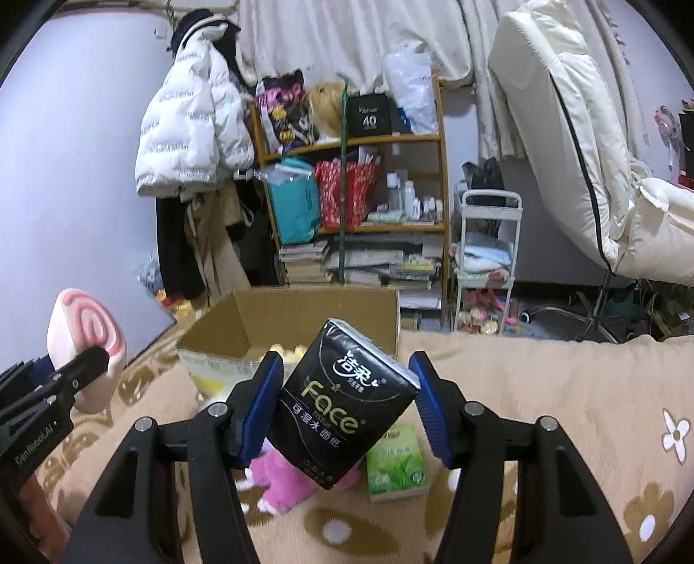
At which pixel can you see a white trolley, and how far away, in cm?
[486, 260], 77.7 cm

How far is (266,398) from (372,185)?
98.9cm

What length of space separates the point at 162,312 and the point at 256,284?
1.730 feet

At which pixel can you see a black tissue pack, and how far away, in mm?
(345, 404), 92 mm

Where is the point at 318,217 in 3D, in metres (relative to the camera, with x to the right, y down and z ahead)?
(-0.109, -0.248, 1.008)

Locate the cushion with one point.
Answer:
[86, 334]

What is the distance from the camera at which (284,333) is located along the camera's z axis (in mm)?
388

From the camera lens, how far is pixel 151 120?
592 millimetres

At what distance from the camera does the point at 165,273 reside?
37.09 inches

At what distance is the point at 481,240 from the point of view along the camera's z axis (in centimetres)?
86.7

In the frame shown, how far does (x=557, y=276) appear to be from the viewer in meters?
1.056

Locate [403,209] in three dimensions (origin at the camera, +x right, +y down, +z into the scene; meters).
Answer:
(0.217, -0.282, 0.995)

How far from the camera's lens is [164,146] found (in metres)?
0.613

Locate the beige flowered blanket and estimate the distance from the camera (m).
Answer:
[540, 409], 0.239 m

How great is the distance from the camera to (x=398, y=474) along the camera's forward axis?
191 millimetres

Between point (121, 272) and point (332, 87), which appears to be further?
point (121, 272)

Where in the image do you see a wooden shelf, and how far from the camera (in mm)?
(390, 229), 955 mm

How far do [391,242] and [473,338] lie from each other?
0.718 m

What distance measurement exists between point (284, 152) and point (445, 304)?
2.831ft

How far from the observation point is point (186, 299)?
3.348 feet

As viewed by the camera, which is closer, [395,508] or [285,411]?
[285,411]

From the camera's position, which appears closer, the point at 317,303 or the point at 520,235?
the point at 317,303

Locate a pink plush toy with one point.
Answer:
(295,478)
